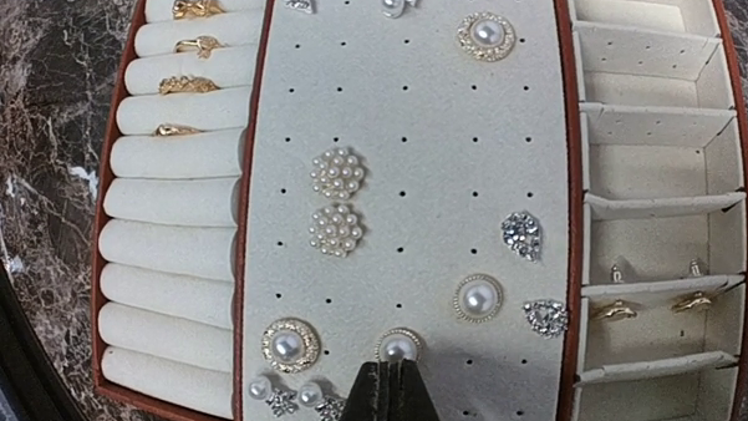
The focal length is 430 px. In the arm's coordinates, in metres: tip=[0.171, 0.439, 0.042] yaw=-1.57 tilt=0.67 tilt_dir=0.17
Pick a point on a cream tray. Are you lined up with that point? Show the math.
Cream tray: at (543, 99)
Going straight down, the gripper lands at: (401, 350)
Gap right in the image ≈ 0.042 m
Gap up in the image ≈ 0.070 m
Image right, in the arm's axes = (cos(yaw), sin(yaw)) = (cos(-1.57), sin(-1.57)) = (0.001, -1.000)
Image up, in the arm's axes = (-sin(yaw), cos(yaw)) = (1.000, 0.001)
Move = gap right × image right + gap up × image up = 0.042 × (0.001, -1.000) + 0.070 × (1.000, 0.001) = (0.070, -0.042) m
Goal = tip + move = (0.171, 0.439) + (0.070, -0.042) = (0.241, 0.397) m
Distance to move = √(0.070² + (-0.042)²) = 0.082 m
Lined up (within 0.02 m)? 0.082 ≥ 0.02, so no
